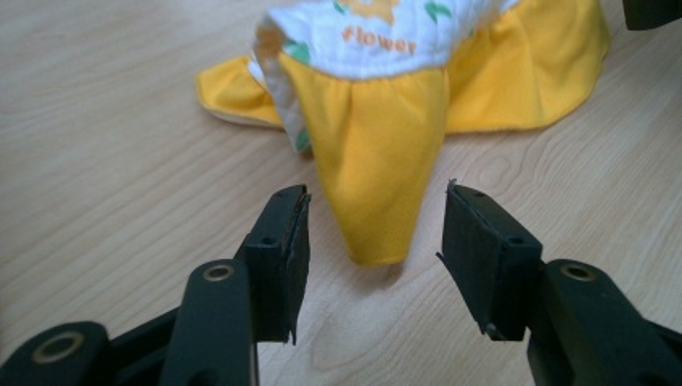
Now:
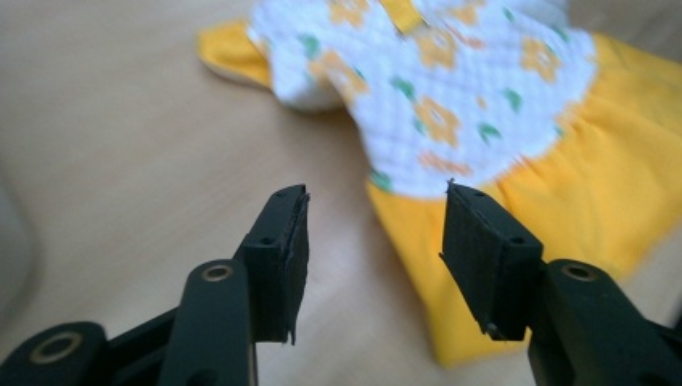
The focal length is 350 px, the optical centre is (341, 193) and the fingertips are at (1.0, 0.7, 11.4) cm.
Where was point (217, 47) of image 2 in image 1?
[220, 91]
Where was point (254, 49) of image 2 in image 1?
[262, 89]
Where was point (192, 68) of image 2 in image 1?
[196, 116]
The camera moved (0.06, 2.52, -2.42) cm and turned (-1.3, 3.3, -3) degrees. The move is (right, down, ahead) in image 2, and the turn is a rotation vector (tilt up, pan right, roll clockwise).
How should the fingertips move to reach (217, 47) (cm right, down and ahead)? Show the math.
Same point in image 1: (220, 91)
Lens distortion: small
Corrected for the turn = (220, 91) rotated by (1.3, -3.3, 3) degrees = (202, 73)
Parallax in y = 73 - 47 = 26 px
Pixels from centre = 73 - 193 = -120 px
Depth = (focal length · move down - pixels from centre · move ahead) / parallax = (350 · 2.52 - (-120) · (-2.42)) / 26 = (882 - 290.4) / 26 = 591.6 / 26 = 22.8 cm
Right of the camera = (x - centre x) · depth / focal length = (217 - 341) · 22.8 / 350 = -8.1 cm
Down from the camera = (y - centre y) · depth / focal length = (47 - 193) · 22.8 / 350 = -9.5 cm
Offset = (right, down, depth) - fingertips = (-8.1, -9.5, 22.8) - (1.0, 0.7, 11.4) = (-9.1, -10.2, 11.4) cm
Between the fingers? no
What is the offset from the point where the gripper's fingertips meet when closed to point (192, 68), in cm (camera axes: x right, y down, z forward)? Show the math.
Same point in image 1: (196, 116)
Lens distortion: small
Corrected for the turn = (196, 116) rotated by (1.3, -3.3, 3) degrees = (176, 97)
Parallax in y = 97 - 68 = 29 px
Pixels from centre = 97 - 193 = -96 px
Depth = (focal length · move down - pixels from centre · move ahead) / parallax = (350 · 2.52 - (-96) · (-2.42)) / 29 = (882 - 232.32) / 29 = 649.68 / 29 = 22.4 cm
Right of the camera = (x - centre x) · depth / focal length = (192 - 341) · 22.4 / 350 = -9.5 cm
Down from the camera = (y - centre y) · depth / focal length = (68 - 193) · 22.4 / 350 = -8.0 cm
Offset = (right, down, depth) - fingertips = (-9.5, -8.0, 22.4) - (1.0, 0.7, 11.4) = (-10.5, -8.7, 11.0) cm
Between the fingers? no
